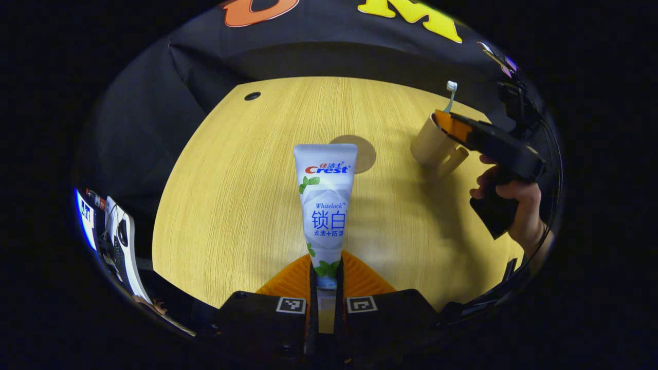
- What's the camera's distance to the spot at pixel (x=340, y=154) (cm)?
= 9.4
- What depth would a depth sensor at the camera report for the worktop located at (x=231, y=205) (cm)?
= 22.8
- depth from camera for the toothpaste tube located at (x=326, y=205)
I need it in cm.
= 9.9
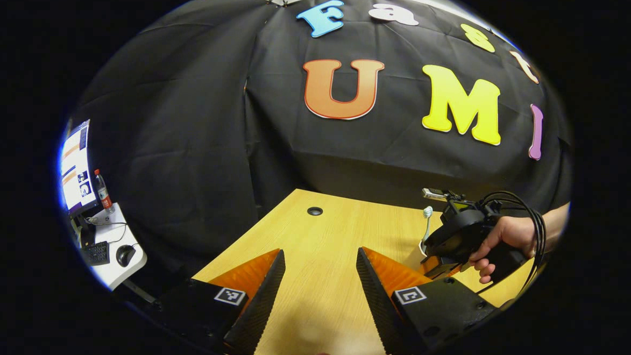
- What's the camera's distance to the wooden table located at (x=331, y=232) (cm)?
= 47.6
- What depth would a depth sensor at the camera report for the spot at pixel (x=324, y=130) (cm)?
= 62.7
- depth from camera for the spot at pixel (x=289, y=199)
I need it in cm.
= 65.8
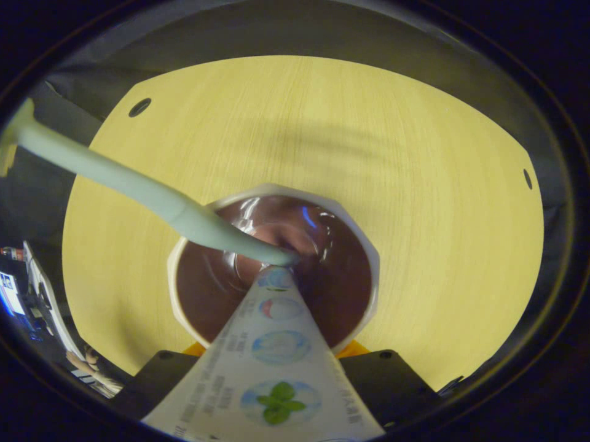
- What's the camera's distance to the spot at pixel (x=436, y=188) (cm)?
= 19.8
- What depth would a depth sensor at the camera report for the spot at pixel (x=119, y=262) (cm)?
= 18.3
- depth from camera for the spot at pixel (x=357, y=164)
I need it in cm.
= 20.3
